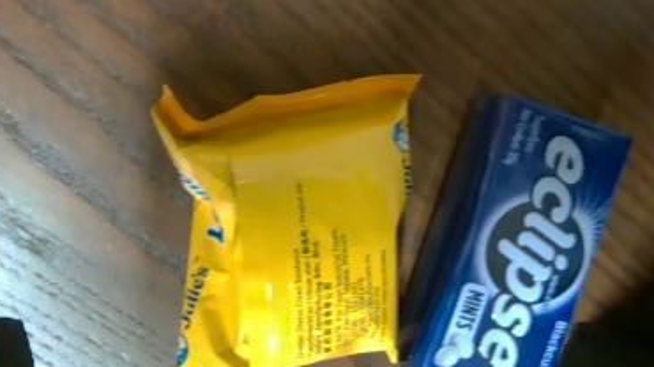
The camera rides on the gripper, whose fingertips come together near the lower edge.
Operator: Estimate how far the blue Eclipse mint box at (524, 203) sits to the left or right of the gripper tips. Answer in metres. No need to be exact.
Robot: right 0.06 m
Operator: What do the fingertips have to move, sideways, up/down and forward/back, to reach the yellow packet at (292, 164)? Answer in metres. No need to be exact.
Robot: right 0.00 m, up 0.01 m, forward 0.04 m
Operator: How far forward is the blue Eclipse mint box, measured from the fingertips along where the gripper points? Answer in metres. No need to be exact.
Robot: 0.05 m
